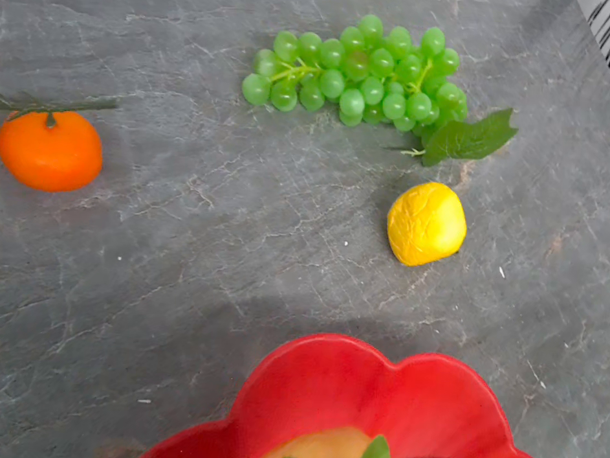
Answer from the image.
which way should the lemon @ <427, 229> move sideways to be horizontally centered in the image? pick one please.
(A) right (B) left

(B) left

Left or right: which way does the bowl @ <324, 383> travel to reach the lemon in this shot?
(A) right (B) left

(A) right

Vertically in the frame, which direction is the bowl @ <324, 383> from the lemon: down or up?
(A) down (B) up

(A) down

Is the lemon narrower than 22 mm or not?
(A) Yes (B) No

(B) No

